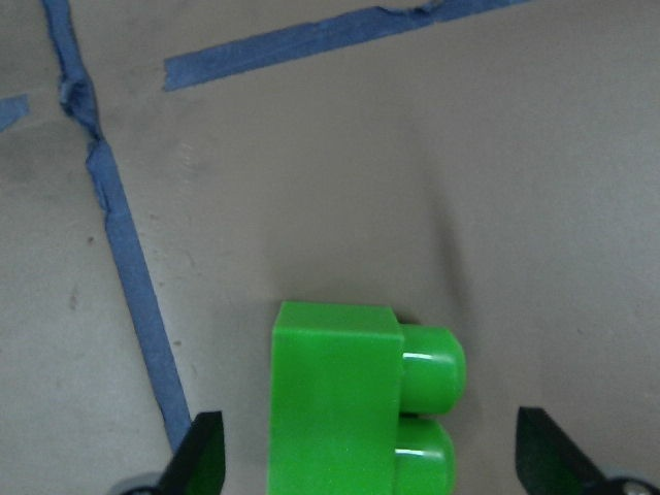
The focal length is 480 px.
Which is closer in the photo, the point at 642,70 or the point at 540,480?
the point at 540,480

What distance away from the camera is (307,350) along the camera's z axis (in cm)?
13.5

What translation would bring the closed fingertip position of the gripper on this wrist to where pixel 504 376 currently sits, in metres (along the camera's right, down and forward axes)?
(0.049, -0.012, 0.009)

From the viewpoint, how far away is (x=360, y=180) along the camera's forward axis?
160 millimetres

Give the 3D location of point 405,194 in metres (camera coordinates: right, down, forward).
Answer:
(0.025, -0.018, 0.160)

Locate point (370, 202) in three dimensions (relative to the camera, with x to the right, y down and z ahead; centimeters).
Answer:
(1.3, -1.5, 16.1)

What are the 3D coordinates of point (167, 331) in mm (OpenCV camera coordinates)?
(-57, 29, 167)

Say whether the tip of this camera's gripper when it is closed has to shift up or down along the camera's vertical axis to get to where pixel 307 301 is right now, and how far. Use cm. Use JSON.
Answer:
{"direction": "up", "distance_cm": 3.9}

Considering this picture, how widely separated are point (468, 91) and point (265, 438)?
5.47 inches

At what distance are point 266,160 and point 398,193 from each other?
0.045 metres

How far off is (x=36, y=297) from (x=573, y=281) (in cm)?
18.5

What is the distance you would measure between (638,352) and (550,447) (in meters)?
0.071

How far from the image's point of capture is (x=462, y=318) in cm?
16.6

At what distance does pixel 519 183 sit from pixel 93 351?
157 millimetres

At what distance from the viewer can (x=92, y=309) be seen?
16.6 centimetres

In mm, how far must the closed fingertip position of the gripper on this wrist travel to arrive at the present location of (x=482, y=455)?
48

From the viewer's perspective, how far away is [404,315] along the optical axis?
0.545 ft

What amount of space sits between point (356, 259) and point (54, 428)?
0.125m

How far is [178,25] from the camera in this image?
153 millimetres

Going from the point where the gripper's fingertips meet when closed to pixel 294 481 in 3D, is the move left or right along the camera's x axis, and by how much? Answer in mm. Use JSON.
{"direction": "left", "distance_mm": 23}

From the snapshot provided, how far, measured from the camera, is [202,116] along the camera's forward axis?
15.7 centimetres

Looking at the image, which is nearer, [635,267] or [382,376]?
[382,376]

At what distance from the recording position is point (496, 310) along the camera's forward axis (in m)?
0.166

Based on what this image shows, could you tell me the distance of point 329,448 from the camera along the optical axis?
13.9cm
